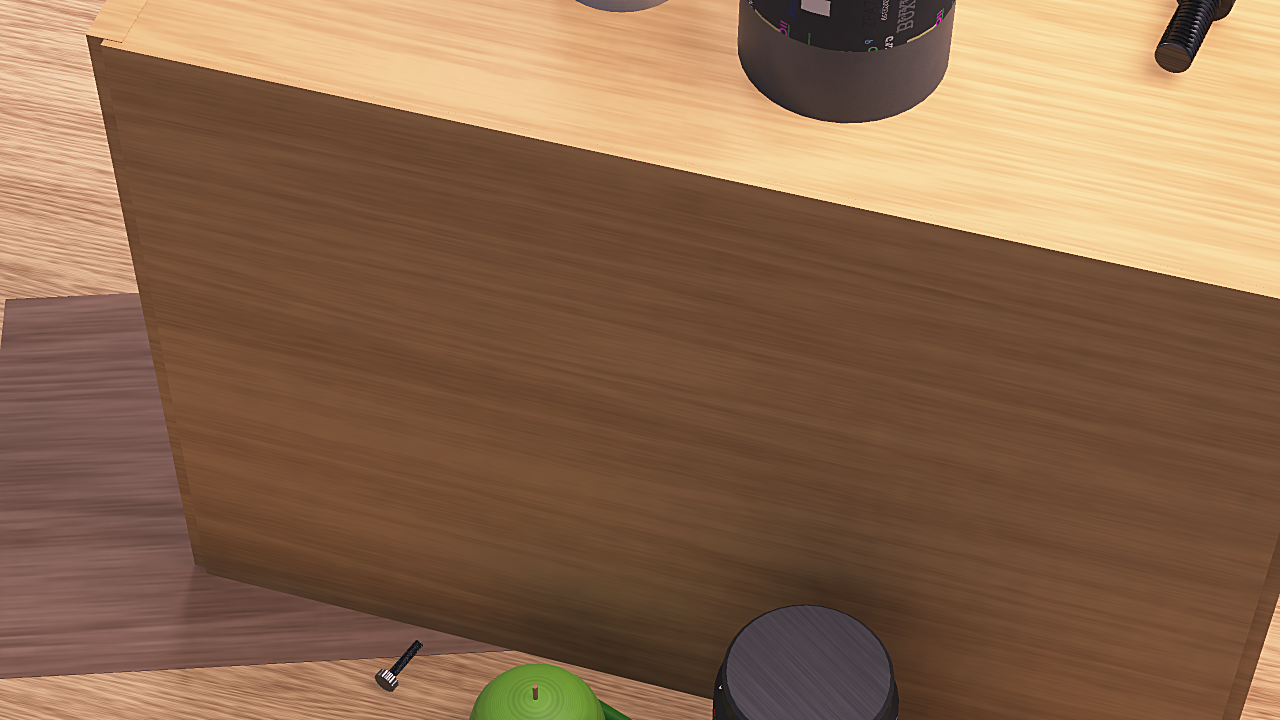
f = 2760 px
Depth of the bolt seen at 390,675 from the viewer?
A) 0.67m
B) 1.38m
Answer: B
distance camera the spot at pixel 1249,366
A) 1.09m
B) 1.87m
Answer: A
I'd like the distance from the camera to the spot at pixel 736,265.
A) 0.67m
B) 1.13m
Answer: B
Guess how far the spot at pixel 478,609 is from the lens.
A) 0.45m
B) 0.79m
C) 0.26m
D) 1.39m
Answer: D
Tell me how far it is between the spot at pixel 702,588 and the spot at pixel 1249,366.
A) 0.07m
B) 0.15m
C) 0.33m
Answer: C
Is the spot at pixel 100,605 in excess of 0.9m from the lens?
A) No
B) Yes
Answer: B
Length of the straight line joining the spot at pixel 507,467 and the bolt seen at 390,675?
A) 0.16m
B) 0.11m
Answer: A
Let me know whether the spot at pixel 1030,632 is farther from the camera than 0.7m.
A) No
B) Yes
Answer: B
